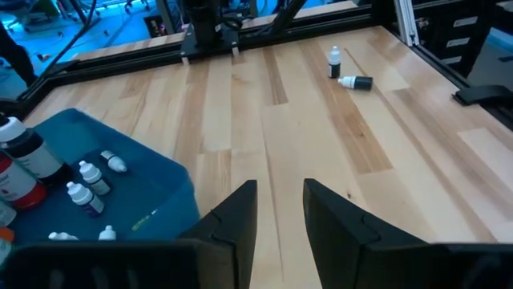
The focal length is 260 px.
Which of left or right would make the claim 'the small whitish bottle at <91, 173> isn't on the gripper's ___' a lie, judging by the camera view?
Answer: Left.
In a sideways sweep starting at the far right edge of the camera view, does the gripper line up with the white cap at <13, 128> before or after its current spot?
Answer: After.
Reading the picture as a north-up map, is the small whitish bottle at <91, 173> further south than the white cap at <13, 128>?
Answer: Yes.
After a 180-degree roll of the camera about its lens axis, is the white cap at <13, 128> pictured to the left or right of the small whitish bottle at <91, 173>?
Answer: Right.
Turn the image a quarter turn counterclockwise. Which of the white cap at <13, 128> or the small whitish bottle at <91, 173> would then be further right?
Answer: The small whitish bottle.
